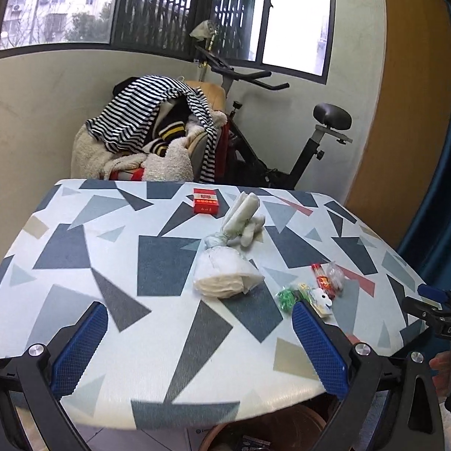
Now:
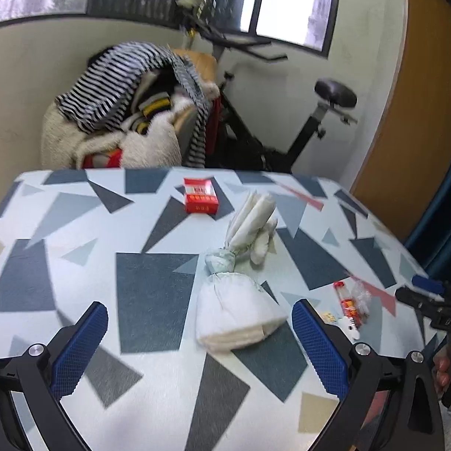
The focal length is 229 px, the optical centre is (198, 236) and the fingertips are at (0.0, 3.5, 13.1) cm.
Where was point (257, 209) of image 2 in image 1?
[244, 204]
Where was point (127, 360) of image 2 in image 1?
[141, 300]
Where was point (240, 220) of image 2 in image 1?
[232, 212]
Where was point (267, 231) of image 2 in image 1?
[253, 223]
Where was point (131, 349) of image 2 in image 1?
[145, 293]
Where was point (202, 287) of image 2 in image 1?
[200, 256]
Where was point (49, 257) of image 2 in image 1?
[87, 236]
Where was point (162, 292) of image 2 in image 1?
[171, 260]
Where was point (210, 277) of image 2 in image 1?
[207, 250]
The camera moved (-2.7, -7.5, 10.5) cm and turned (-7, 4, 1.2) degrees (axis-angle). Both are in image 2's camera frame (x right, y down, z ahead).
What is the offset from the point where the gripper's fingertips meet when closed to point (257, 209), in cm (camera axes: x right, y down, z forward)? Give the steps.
Same point in image 1: (244, 204)
Lens distortion: small
Without the rotation = (244, 204) rotated by (7, -4, -1.2) degrees = (228, 175)
Parallax in y = 175 - 209 = -34 px
Pixels from centre = 175 - 236 = -61 px
Depth = (focal length * move down - pixels from centre * move ahead) / parallax = (229 * (-7.5) - (-61) * 10.5) / (-34) = (-1717.5 - (-640.5)) / (-34) = -1077 / (-34) = 31.7 cm
Right of the camera ≈ 8.4 cm
Down from the camera ≈ -3.9 cm
From the fingertips = (right, down, depth) - fingertips = (8.4, -3.9, 31.7) - (0.0, 3.5, 13.1) = (8.4, -7.4, 18.6) cm
If I closed now, would that point be between the fingertips? no
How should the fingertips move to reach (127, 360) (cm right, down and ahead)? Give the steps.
Same point in image 1: (141, 300)
Lens distortion: too large to triangulate
Depth ≈ 20.5 cm
Right of the camera ≈ -7.4 cm
Down from the camera ≈ 13.0 cm
From the fingertips = (right, down, depth) - fingertips = (-7.4, 13.0, 20.5) - (0.0, 3.5, 13.1) = (-7.4, 9.5, 7.4) cm
If I closed now, would that point be between the fingertips? no
